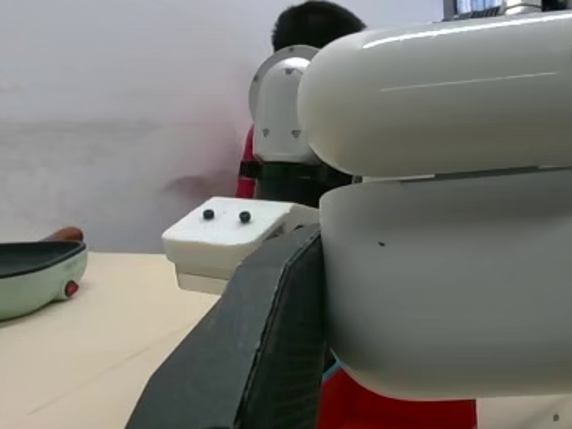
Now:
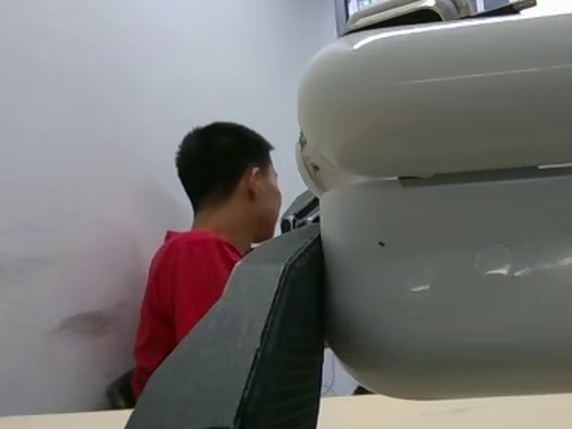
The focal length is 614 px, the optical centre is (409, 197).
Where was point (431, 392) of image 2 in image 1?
on the gripper
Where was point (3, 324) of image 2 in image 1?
[120, 177]
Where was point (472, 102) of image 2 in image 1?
moved
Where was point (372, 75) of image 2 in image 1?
moved
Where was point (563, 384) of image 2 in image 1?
on the gripper
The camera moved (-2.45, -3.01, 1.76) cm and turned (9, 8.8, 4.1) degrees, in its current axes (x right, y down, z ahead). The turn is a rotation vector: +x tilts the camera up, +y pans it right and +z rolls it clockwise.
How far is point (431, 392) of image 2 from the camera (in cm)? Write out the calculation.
In image 1: it moves with the camera, so can't triangulate
Depth by eye ≈ 8.7 cm
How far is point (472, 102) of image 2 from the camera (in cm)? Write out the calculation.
In image 1: it moved, so can't triangulate
Depth by eye ≈ 7.8 cm
